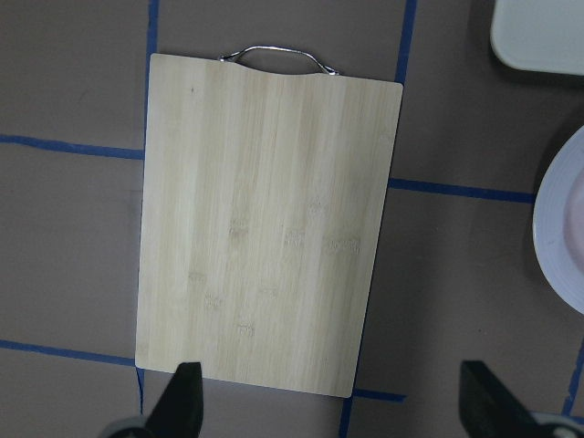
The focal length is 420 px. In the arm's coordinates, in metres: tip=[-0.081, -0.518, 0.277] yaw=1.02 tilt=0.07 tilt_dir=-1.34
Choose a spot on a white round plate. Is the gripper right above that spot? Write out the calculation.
White round plate: pixel (558, 212)
Where the gripper would land: (321, 233)
Gap right in the picture: about 0.221 m
Gap up in the picture: about 0.021 m
Picture right, in the arm's axes = (cos(yaw), sin(yaw)) = (cos(1.02), sin(1.02)) = (0.523, 0.852)
Picture up, in the arm's axes = (-sin(yaw), cos(yaw)) = (-0.852, 0.523)
Move = gap right * picture right + gap up * picture up = 0.221 * (0.523, 0.852) + 0.021 * (-0.852, 0.523) = (0.098, 0.199) m
New position = tip + move = (-0.081, -0.518) + (0.098, 0.199) = (0.017, -0.319) m
Length of the move = sqrt(0.098^2 + 0.199^2) = 0.222 m
Lined up (within 0.02 m)? 0.222 >= 0.02, so no
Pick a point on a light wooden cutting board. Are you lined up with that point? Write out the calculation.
Light wooden cutting board: pixel (266, 172)
Where the gripper would land: (321, 233)
Gap right in the picture: about -0.053 m
Gap up in the picture: about 0.062 m
Picture right, in the arm's axes = (cos(yaw), sin(yaw)) = (cos(1.02), sin(1.02)) = (0.523, 0.852)
Picture up, in the arm's axes = (-sin(yaw), cos(yaw)) = (-0.852, 0.523)
Move = gap right * picture right + gap up * picture up = -0.053 * (0.523, 0.852) + 0.062 * (-0.852, 0.523) = (-0.081, -0.013) m
New position = tip + move = (-0.081, -0.518) + (-0.081, -0.013) = (-0.162, -0.531) m
Length of the move = sqrt((-0.081)^2 + (-0.013)^2) = 0.082 m
Lined up (within 0.02 m)? 0.082 >= 0.02, so no
